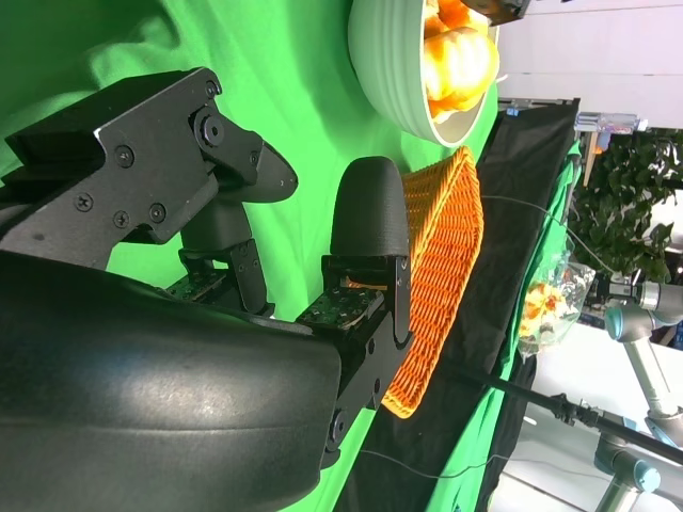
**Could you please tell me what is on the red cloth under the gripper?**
The cloth is green, not red; a bowl and a basket are on it.

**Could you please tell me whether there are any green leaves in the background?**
Yes, there are leafy green plants in the background.

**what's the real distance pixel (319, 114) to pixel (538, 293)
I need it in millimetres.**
About 822 mm.

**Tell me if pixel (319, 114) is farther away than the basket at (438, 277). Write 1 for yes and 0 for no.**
0

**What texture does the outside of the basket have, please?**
A woven, wicker-like texture.

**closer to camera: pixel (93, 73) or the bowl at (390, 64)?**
Pixel (93, 73).

